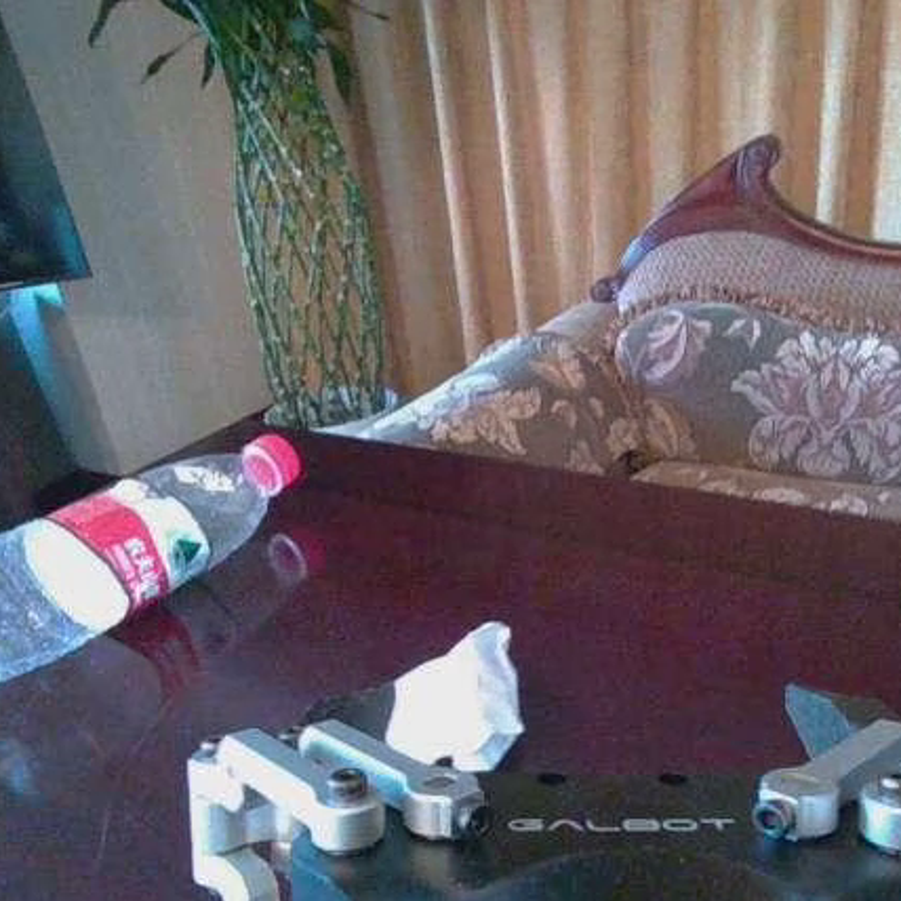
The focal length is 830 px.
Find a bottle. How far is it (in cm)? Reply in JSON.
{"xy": [81, 567], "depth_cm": 37.9}
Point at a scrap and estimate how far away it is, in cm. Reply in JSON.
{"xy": [457, 702], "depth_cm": 29.1}
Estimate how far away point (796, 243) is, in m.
1.503
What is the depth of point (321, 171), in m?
1.814
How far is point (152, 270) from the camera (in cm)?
245.0
